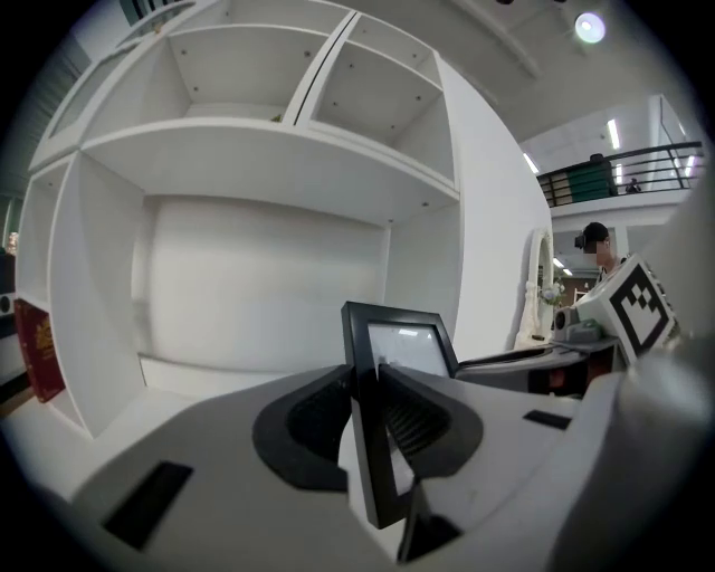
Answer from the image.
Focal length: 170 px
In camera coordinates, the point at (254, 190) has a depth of 29.0 cm.
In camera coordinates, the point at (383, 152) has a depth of 19.8 cm.
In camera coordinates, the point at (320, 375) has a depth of 9.5 cm.
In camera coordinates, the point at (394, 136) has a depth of 43.6 cm.
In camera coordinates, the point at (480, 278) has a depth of 62.6 cm.
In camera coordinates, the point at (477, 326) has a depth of 63.7 cm.
